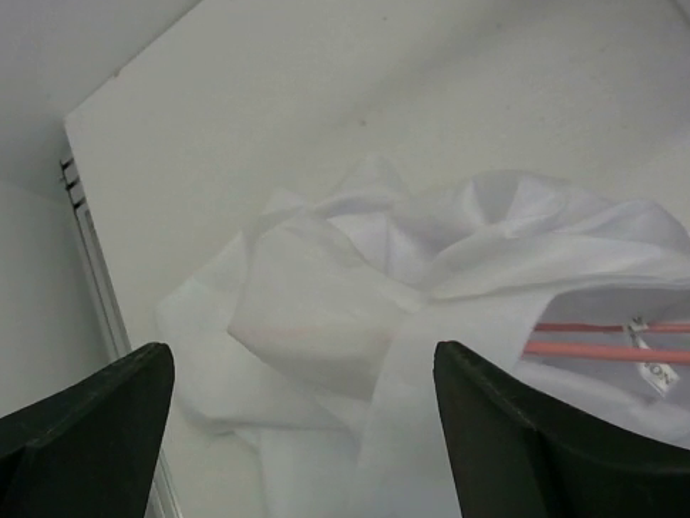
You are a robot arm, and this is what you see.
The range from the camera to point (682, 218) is 376 mm.
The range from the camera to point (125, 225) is 577 mm.
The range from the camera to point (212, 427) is 479 mm.
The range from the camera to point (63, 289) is 667 mm.
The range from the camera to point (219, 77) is 566 mm.
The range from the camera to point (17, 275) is 620 mm.
